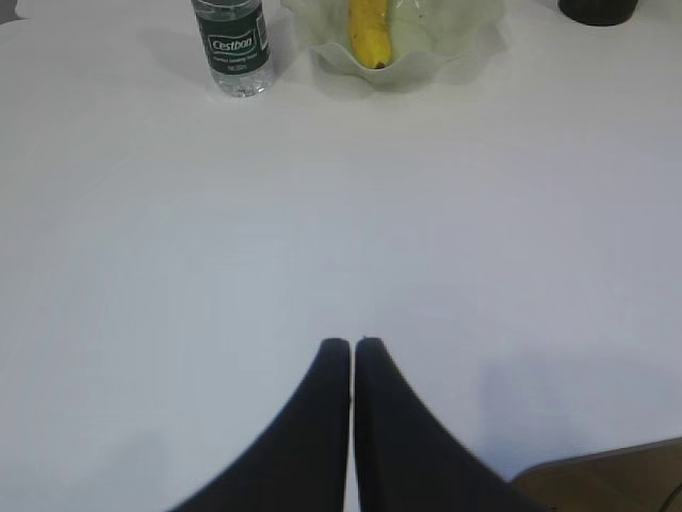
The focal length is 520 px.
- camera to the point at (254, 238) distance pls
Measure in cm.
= 41.0
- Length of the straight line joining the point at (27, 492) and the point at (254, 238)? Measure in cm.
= 21.3
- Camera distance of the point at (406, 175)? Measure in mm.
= 443
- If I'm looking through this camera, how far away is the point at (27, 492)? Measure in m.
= 0.307
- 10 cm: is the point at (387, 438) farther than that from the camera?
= No
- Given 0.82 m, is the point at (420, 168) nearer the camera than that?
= Yes
